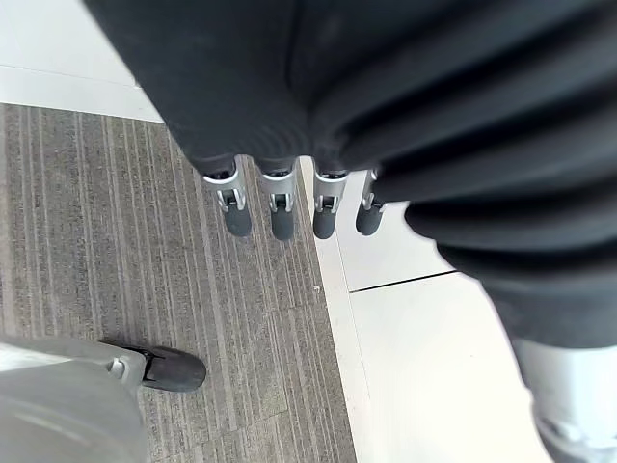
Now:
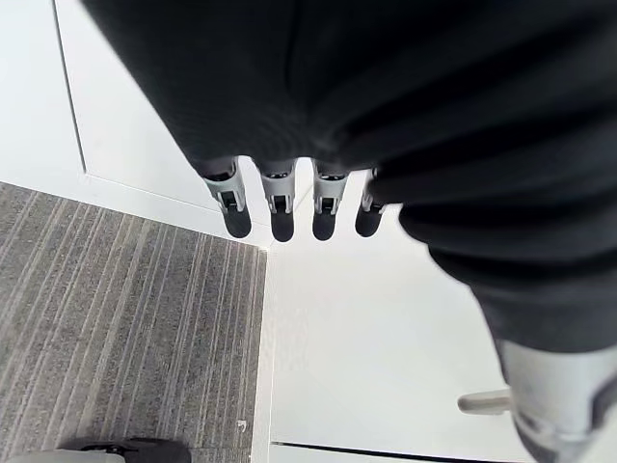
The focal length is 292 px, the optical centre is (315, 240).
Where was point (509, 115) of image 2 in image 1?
on the gripper
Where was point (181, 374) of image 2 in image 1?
[266, 261]
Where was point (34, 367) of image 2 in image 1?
[162, 275]
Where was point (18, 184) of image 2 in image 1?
[58, 107]
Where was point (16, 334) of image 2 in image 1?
[135, 251]
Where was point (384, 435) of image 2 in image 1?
hidden
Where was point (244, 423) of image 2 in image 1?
[318, 287]
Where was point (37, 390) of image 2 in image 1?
[172, 290]
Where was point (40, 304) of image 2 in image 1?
[141, 224]
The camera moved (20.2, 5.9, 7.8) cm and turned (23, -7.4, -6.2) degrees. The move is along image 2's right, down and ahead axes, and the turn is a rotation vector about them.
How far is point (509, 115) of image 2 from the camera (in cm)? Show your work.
Match in image 1: it moves with the camera, so can't triangulate
Estimated depth ≈ 4.8 cm
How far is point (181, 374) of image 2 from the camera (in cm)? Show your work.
Match in image 1: (266, 261)
Lens distortion: small
Corrected for the turn = (266, 261) rotated by (-23, 7.4, 6.2) degrees = (292, 384)
Disparity in x = 292 - 181 = 111 px
Pixels from centre = 292 - 315 = -23 px
Depth = (focal length · move right - pixels from centre · move ahead) / disparity = (292 · 20.2 - (-23) · 7.8) / 111 = (5898.4 - (-179.4)) / 111 = 6077.8 / 111 = 54.8 cm
